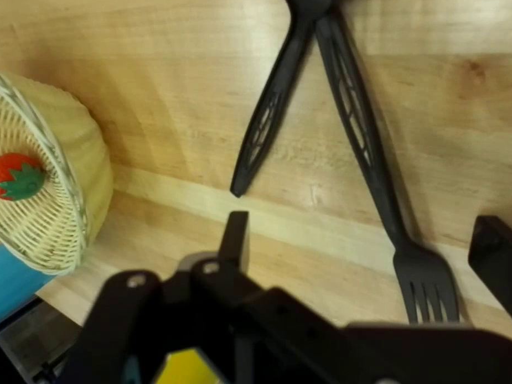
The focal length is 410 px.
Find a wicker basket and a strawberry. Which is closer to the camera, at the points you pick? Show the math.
Wicker basket: at (10, 99), depth ≈ 22.8 cm
Strawberry: at (14, 177), depth ≈ 34.6 cm
Depths: 22.8 < 34.6
Closer to the camera: wicker basket
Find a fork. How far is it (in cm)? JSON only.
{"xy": [423, 272], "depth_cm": 18.0}
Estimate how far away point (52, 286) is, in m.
0.608
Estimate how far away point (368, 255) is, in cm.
20.1
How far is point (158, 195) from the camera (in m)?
0.292
